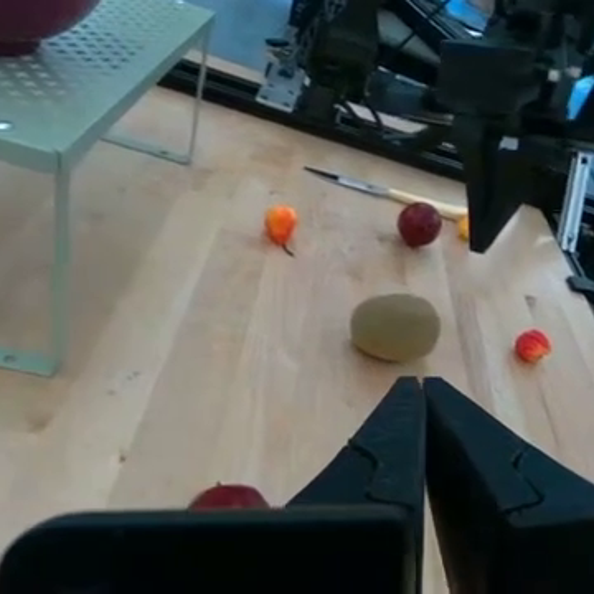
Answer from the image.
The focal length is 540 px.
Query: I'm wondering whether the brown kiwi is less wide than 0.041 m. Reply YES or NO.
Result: NO.
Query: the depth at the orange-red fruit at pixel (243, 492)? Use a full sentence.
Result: The z-distance from the camera to the orange-red fruit at pixel (243, 492) is 0.274 m.
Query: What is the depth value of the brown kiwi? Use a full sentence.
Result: The image puts the brown kiwi at a depth of 0.423 m.
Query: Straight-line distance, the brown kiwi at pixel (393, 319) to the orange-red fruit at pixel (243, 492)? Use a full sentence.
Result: The vector from the brown kiwi at pixel (393, 319) to the orange-red fruit at pixel (243, 492) has a length of 0.191 m.
